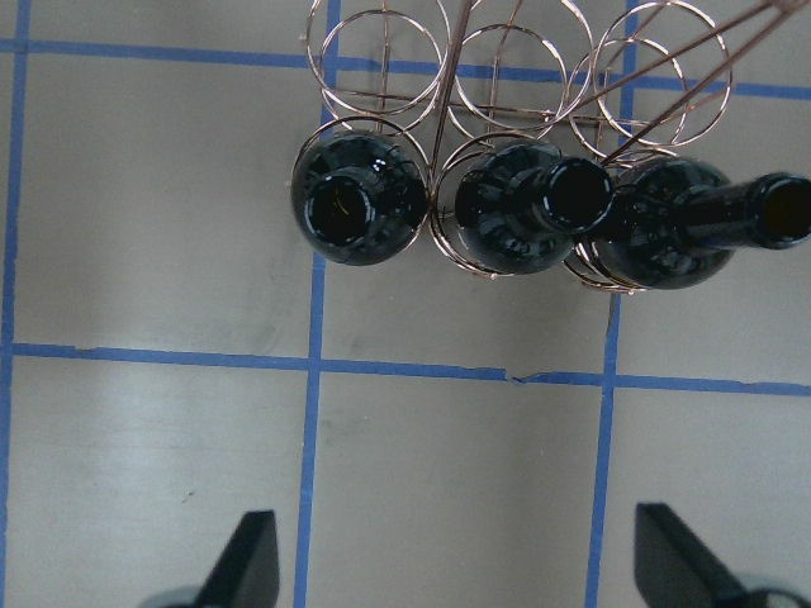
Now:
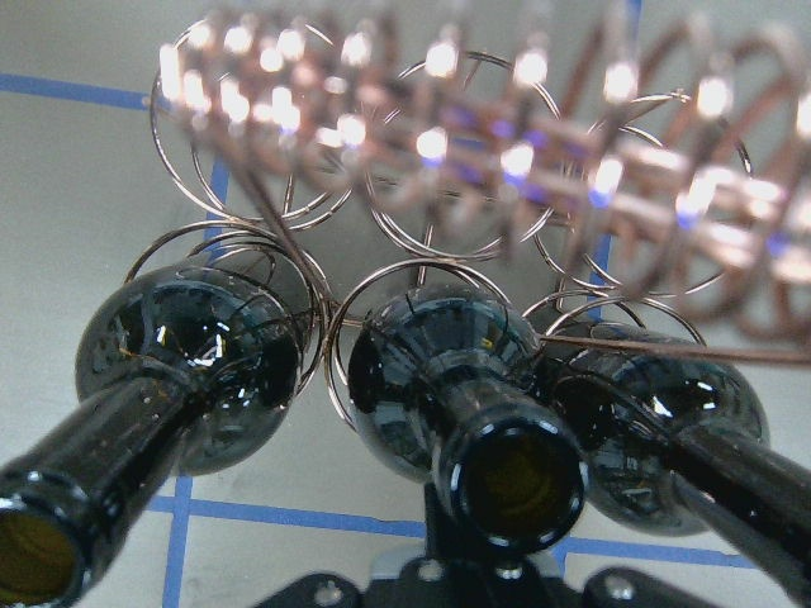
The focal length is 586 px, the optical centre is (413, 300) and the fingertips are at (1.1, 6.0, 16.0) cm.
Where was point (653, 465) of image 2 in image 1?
[664, 230]
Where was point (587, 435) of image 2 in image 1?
[623, 228]
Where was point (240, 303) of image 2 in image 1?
[388, 147]
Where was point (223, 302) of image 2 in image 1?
[377, 146]
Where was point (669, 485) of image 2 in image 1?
[678, 239]
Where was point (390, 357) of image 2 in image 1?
[483, 190]
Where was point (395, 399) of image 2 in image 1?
[494, 209]
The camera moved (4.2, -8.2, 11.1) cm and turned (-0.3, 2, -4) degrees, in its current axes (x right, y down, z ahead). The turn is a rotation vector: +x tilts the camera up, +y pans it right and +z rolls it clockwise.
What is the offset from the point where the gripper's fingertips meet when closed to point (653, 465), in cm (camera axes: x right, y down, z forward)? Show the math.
Same point in image 1: (664, 230)
Lens distortion: small
Without the rotation = (664, 230) rotated by (0.3, -2, 4) degrees = (645, 245)
Shift in y = 245 − 465 = -220 px
Pixels from centre = 245 − 300 = -55 px
Depth = (focal length × move down − pixels from centre × move ahead) ÷ shift = (586 × (-8.2) − (-55) × 11.1) ÷ (-220) = (-4805.2 − (-610.5)) ÷ (-220) = -4194.7 ÷ (-220) = 19.1 cm
Right of the camera = (x − centre x) × depth ÷ focal length = (653 − 413) × 19.1 ÷ 586 = 7.8 cm
Down from the camera = (y − centre y) × depth ÷ focal length = (465 − 300) × 19.1 ÷ 586 = 5.4 cm
Offset = (right, down, depth) − fingertips = (7.8, 5.4, 19.1) − (1.1, 6.0, 16.0) = (6.7, -0.6, 3.1) cm
Between the fingers? no
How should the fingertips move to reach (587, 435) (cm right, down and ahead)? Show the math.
Same point in image 1: (623, 228)
Lens distortion: small
Without the rotation = (623, 228) rotated by (0.3, -2, 4) degrees = (605, 240)
Shift in y = 240 − 435 = -195 px
Pixels from centre = 240 − 300 = -60 px
Depth = (focal length × move down − pixels from centre × move ahead) ÷ shift = (586 × (-8.2) − (-60) × 11.1) ÷ (-195) = (-4805.2 − (-666)) ÷ (-195) = -4139.2 ÷ (-195) = 21.2 cm
Right of the camera = (x − centre x) × depth ÷ focal length = (587 − 413) × 21.2 ÷ 586 = 6.3 cm
Down from the camera = (y − centre y) × depth ÷ focal length = (435 − 300) × 21.2 ÷ 586 = 4.9 cm
Offset = (right, down, depth) − fingertips = (6.3, 4.9, 21.2) − (1.1, 6.0, 16.0) = (5.2, -1.1, 5.2) cm
Between the fingers? no
